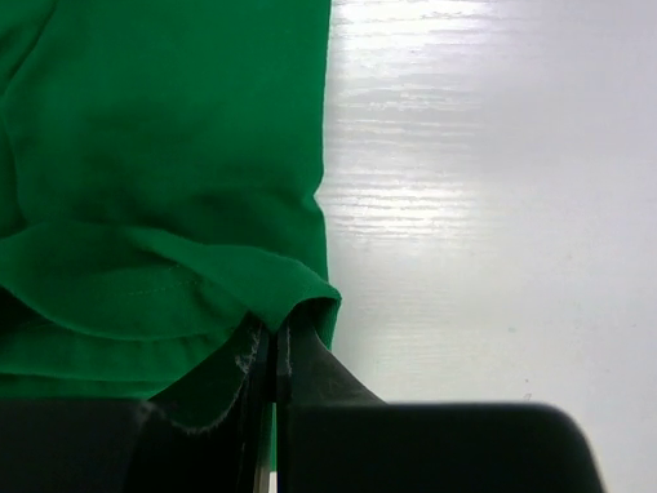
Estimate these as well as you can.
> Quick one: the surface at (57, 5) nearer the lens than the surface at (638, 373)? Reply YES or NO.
YES
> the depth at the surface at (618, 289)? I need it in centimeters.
Approx. 25.0 cm
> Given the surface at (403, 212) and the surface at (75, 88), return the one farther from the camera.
The surface at (403, 212)
